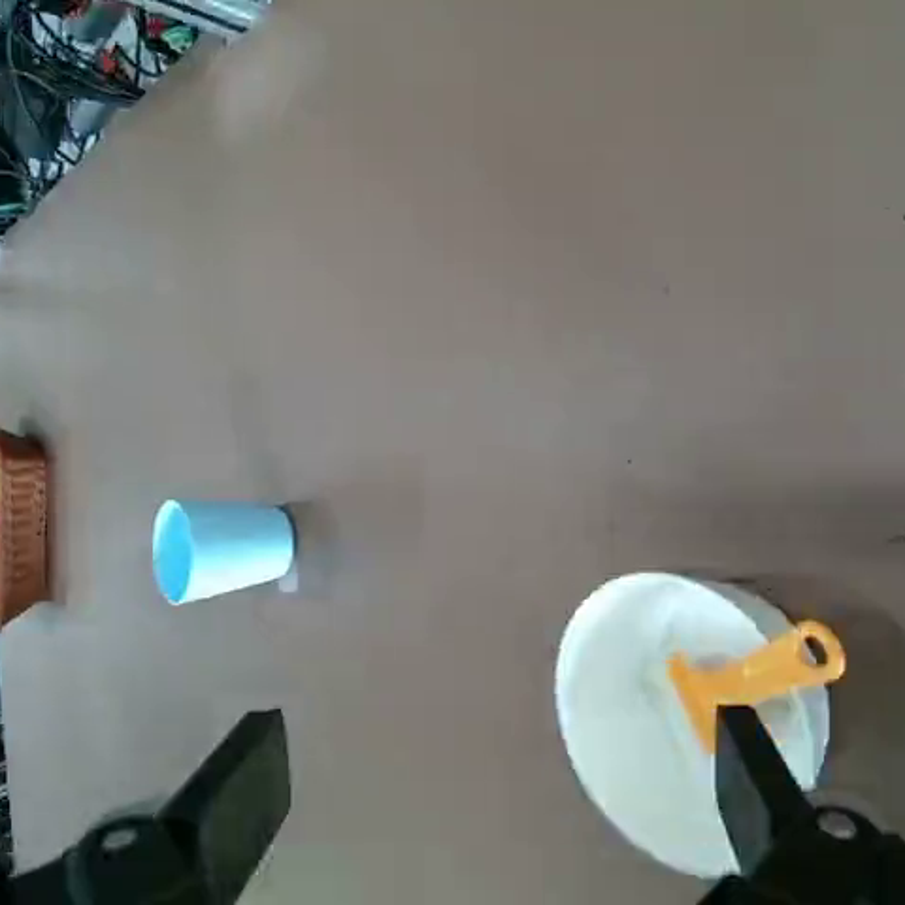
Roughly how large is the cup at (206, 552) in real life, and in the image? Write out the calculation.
Physical span ≈ 10.2 cm
Endpoints: (153, 552), (293, 552)
Span in the image = 293 - 153 = 140 px
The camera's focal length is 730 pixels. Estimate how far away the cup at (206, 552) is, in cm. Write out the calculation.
Depth = focal length · physical span / span in the image = 730 · 10.2 / 140 = 53.2 cm
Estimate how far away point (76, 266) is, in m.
0.869
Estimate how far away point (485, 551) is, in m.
0.426
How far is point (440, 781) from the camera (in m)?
0.470
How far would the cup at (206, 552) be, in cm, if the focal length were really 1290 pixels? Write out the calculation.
Depth = focal length · physical span / span in the image = 1290 · 10.2 / 140 = 94.0 cm
